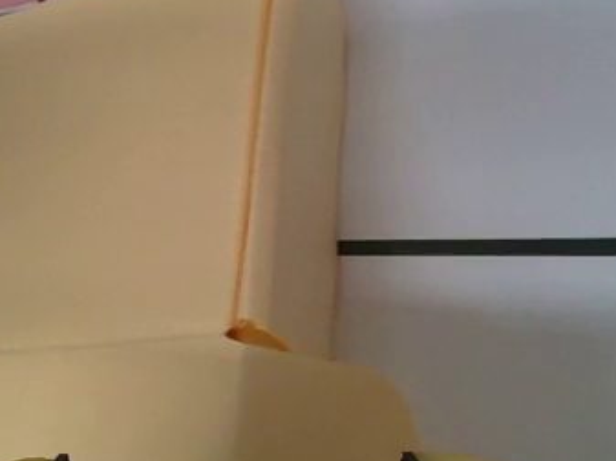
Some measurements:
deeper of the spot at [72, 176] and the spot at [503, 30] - the spot at [503, 30]
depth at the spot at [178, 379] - 12.9 cm
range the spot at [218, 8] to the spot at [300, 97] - 3.0 cm
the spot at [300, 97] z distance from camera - 15.8 cm
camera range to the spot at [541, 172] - 16.5 cm
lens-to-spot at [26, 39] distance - 18.9 cm
